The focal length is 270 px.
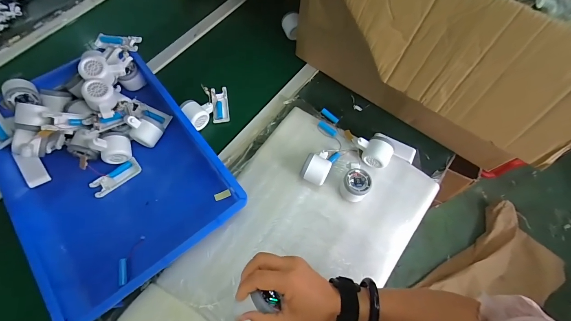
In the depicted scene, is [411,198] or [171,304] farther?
[411,198]

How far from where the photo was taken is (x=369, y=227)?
1.882ft

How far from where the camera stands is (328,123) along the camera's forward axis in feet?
2.170

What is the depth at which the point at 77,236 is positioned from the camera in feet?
1.822

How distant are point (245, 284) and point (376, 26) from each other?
0.472 metres

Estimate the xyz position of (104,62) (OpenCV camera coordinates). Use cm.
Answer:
(-39.8, -21.4, 59.9)

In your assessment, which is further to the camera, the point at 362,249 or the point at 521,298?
the point at 362,249

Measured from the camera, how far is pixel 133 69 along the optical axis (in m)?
0.674

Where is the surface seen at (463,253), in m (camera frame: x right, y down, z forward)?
(0.769, 0.404, 1.182)

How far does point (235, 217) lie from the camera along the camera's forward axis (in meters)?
0.579

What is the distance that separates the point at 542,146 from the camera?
0.450 m

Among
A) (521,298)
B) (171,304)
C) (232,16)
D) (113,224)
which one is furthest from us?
(232,16)

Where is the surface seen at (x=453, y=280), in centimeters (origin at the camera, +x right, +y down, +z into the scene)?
(71.8, 51.2, 117.0)

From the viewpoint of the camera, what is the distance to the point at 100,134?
1.977 ft

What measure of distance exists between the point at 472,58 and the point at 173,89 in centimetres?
63.0

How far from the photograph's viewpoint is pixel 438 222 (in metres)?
1.208

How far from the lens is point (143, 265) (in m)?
0.534

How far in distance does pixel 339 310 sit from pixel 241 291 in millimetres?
117

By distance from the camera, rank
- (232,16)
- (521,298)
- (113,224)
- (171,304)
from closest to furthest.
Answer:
1. (521,298)
2. (171,304)
3. (113,224)
4. (232,16)

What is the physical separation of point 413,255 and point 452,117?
3.028 feet

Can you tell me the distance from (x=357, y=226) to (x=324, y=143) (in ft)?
0.662

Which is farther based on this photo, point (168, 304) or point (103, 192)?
point (103, 192)

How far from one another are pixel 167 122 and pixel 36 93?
0.283m
